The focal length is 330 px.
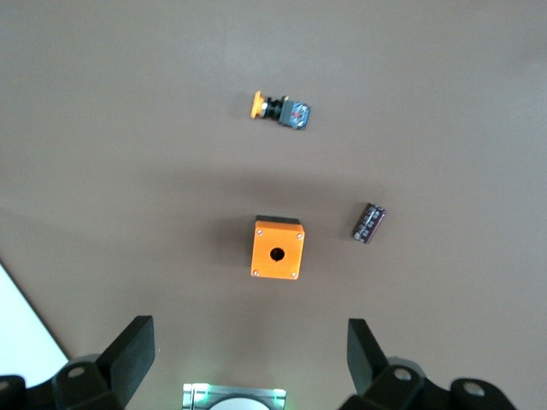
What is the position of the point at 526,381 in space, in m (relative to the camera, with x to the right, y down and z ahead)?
(0.504, 0.352, 0.659)

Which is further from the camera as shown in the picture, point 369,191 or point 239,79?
point 369,191

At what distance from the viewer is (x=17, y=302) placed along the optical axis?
55.3cm

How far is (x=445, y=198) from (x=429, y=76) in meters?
0.196

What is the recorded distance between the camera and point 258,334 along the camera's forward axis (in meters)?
0.599

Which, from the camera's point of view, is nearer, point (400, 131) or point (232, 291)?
point (400, 131)

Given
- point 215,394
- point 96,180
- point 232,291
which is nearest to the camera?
point 96,180

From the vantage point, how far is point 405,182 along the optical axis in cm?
53.2

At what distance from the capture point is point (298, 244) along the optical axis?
487 millimetres

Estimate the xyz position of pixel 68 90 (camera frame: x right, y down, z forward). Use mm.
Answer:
(-297, -166, 470)

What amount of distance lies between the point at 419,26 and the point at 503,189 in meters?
0.297

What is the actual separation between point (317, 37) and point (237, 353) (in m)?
0.547

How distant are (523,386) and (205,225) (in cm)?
70.9

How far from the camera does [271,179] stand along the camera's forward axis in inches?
20.49

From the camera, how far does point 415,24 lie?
467mm

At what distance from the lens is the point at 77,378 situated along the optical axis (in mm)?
109

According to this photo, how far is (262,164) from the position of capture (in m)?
0.513

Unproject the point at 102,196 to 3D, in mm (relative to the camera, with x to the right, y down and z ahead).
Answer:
(-271, -15, 515)

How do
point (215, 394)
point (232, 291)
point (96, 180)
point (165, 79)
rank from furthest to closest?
point (215, 394) > point (232, 291) > point (96, 180) > point (165, 79)

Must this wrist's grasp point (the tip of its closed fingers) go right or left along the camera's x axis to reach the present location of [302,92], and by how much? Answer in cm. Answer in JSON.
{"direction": "right", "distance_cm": 5.0}

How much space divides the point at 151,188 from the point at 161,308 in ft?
0.709

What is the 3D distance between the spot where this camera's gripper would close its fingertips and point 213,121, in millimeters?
385

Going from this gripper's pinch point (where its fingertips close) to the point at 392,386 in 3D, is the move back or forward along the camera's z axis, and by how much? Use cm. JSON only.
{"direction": "back", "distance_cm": 6.4}

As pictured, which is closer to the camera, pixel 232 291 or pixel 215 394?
pixel 232 291

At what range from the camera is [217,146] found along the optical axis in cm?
50.2

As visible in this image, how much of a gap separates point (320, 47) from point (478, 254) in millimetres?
440

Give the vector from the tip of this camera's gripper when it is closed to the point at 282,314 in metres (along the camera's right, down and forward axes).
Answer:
(0.023, 0.134, 0.426)
